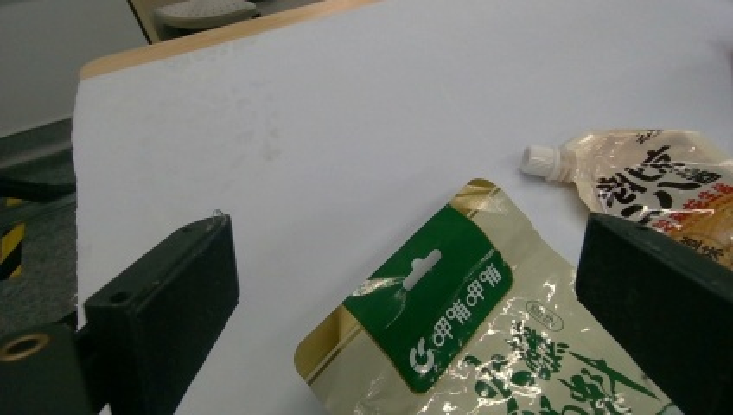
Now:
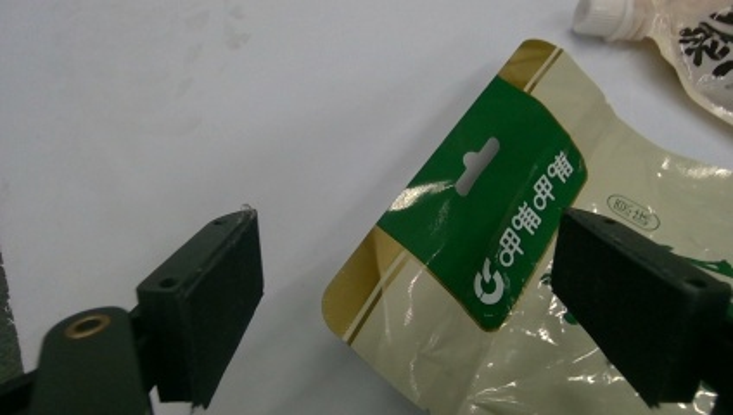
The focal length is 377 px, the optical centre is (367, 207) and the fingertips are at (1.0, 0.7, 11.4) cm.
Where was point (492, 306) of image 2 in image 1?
[422, 375]
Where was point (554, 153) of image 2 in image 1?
[485, 264]
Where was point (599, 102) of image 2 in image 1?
[526, 229]
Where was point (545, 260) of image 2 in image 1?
[470, 344]
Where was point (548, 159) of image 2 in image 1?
[481, 268]
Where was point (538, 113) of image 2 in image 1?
[475, 234]
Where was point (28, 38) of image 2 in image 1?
[124, 140]
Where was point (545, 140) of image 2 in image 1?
[479, 254]
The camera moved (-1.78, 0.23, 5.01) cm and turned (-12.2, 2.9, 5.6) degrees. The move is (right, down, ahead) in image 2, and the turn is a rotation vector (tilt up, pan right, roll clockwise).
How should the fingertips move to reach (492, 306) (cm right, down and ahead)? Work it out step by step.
Same point in image 1: (422, 375)
Lens distortion: small
Corrected for the turn = (422, 375) rotated by (12.2, -2.9, -5.6) degrees = (411, 281)
Shift in x = 411 - 492 = -81 px
Pixels from centre = 411 - 367 = 44 px
Depth = (focal length × move right - pixels from centre × move ahead) / shift = (377 × (-1.78) - 44 × 5.01) / (-81) = (-671.06 - 220.44) / (-81) = -891.5 / (-81) = 11.0 cm
Right of the camera = (x - centre x) × depth / focal length = (492 - 367) × 11.0 / 377 = 3.6 cm
Down from the camera = (y - centre y) × depth / focal length = (306 - 207) × 11.0 / 377 = 2.9 cm
Offset = (right, down, depth) - fingertips = (3.6, 2.9, 11.0) - (1.0, 0.7, 11.4) = (2.6, 2.2, -0.4) cm
Would the fingertips close on that exact spot? no
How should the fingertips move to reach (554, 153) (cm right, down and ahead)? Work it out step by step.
Same point in image 1: (485, 264)
Lens distortion: small
Corrected for the turn = (485, 264) rotated by (12.2, -2.9, -5.6) degrees = (465, 173)
Shift in x = 465 - 554 = -89 px
Pixels from centre = 465 - 367 = 98 px
Depth = (focal length × move right - pixels from centre × move ahead) / shift = (377 × (-1.78) - 98 × 5.01) / (-89) = (-671.06 - 490.98) / (-89) = -1162.04 / (-89) = 13.1 cm
Right of the camera = (x - centre x) × depth / focal length = (554 - 367) × 13.1 / 377 = 6.5 cm
Down from the camera = (y - centre y) × depth / focal length = (153 - 207) × 13.1 / 377 = -1.9 cm
Offset = (right, down, depth) - fingertips = (6.5, -1.9, 13.1) - (1.0, 0.7, 11.4) = (5.5, -2.6, 1.7) cm
Would the fingertips close on that exact spot? no
